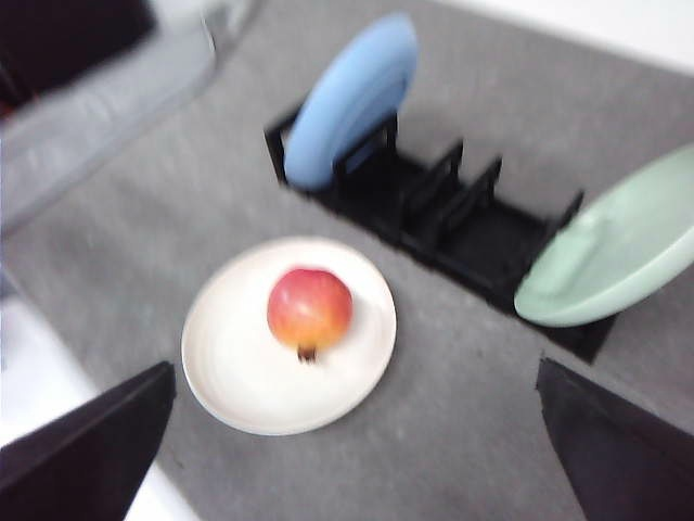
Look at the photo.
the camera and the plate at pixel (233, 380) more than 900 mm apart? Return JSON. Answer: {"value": false}
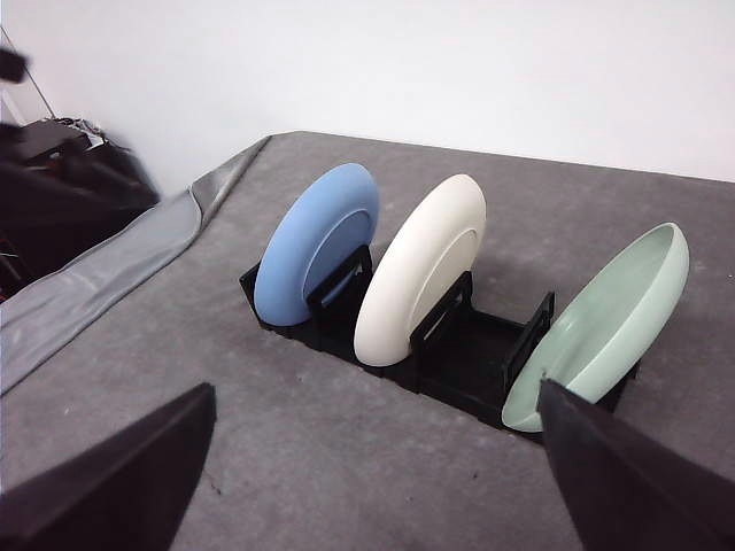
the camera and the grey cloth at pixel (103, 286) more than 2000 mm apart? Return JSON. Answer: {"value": false}
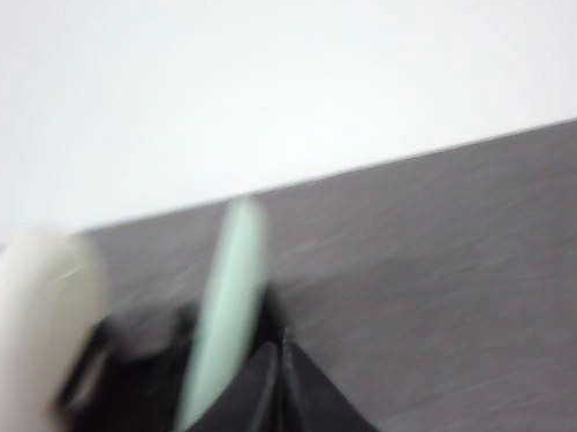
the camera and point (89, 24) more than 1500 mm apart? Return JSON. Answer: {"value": false}
